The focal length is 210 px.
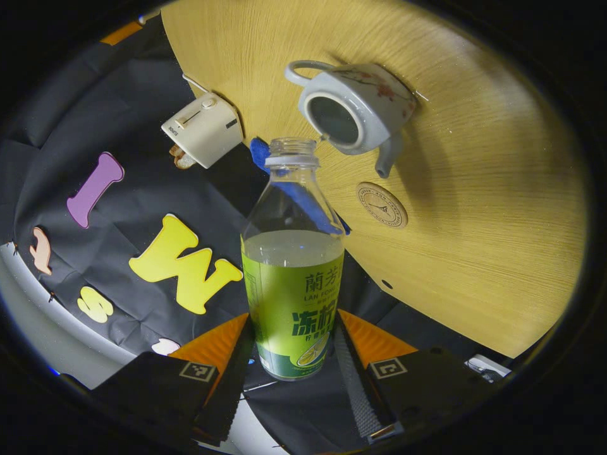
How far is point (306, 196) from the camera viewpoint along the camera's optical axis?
100mm

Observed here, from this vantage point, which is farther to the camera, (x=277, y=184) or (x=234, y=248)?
(x=234, y=248)

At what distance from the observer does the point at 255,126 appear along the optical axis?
0.380m

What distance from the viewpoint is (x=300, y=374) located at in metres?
0.112

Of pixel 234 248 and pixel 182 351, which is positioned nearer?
pixel 182 351

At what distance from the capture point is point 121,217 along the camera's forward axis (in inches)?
17.85

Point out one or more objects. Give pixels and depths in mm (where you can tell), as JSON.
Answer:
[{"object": "table", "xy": [486, 209]}, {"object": "teapot", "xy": [356, 114]}, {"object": "round coaster", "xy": [383, 205]}, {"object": "white toaster", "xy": [203, 130], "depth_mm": 310}, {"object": "bottle", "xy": [293, 279], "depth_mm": 91}, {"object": "blue cloth", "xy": [296, 193], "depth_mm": 99}]

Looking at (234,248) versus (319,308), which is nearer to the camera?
(319,308)

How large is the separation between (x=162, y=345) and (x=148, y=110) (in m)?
1.034

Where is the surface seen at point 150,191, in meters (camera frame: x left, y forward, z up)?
(0.455, 0.469, 0.126)

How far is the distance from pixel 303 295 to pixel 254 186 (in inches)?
19.70

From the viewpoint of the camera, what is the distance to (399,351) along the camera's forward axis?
0.075 metres

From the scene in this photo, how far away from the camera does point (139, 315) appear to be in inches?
20.33

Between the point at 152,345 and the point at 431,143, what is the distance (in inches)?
42.76

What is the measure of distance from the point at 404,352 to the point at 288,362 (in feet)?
0.253

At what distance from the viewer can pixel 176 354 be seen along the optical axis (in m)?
0.066

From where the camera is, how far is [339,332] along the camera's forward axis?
11.1cm

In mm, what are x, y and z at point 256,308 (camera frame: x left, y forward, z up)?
(26, 103, -52)
